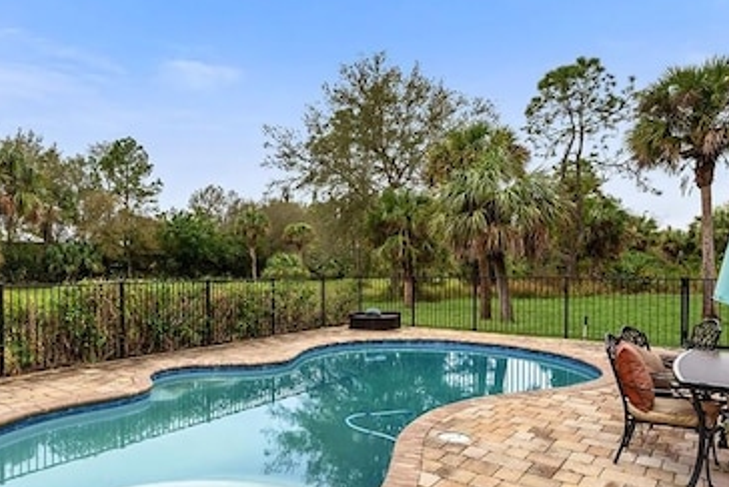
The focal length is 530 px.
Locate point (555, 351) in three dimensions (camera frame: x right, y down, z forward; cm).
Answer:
(308, 185, 949)

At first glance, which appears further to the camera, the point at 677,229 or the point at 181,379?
the point at 677,229

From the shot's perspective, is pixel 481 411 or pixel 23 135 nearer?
pixel 481 411

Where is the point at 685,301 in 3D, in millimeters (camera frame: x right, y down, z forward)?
(4854, 958, 9249)

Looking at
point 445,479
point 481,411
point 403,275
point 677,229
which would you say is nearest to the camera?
point 445,479

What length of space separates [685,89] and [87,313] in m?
13.5

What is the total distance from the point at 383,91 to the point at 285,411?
58.4 ft

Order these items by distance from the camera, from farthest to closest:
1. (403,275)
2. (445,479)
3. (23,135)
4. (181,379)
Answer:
(23,135)
(403,275)
(181,379)
(445,479)

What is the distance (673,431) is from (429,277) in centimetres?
1121

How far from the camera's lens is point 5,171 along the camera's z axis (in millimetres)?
15105

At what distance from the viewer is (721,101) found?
13.5 metres

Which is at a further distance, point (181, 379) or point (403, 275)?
point (403, 275)

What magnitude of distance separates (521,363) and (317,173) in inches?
591

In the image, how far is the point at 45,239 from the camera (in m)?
24.9

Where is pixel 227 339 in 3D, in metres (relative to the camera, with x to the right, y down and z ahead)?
(-2.61, 1.82, 9.52)

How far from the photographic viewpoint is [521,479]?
12.7 feet

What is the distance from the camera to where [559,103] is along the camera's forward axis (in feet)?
86.7

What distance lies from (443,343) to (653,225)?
25.0m

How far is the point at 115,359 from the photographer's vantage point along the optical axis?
7.45 meters

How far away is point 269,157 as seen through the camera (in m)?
23.6

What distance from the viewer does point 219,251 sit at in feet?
90.1

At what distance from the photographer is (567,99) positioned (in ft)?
86.2

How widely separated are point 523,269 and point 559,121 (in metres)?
7.35
